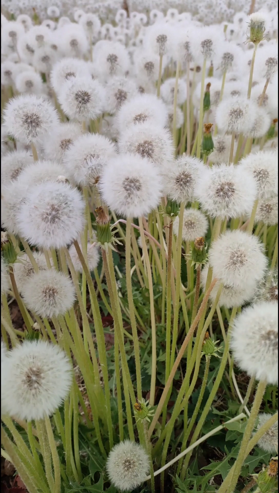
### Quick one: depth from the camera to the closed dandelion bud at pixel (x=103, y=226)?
32.9 cm.

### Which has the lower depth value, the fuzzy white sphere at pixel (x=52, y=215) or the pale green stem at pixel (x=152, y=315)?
The fuzzy white sphere.

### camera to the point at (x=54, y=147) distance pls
47.4 cm.

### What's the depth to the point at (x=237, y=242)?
36.1 cm.

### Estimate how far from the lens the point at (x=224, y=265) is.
35.2 cm.

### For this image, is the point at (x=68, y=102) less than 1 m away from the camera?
Yes.

